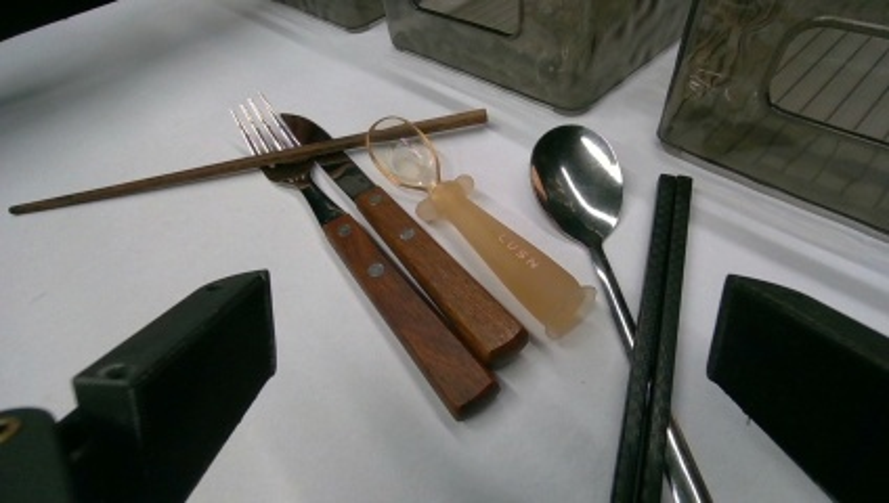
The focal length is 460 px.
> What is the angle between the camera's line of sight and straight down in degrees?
41°
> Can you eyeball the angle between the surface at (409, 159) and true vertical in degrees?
85°
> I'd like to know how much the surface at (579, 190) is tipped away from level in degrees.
23°
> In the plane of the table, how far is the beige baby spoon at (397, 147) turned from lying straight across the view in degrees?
61°
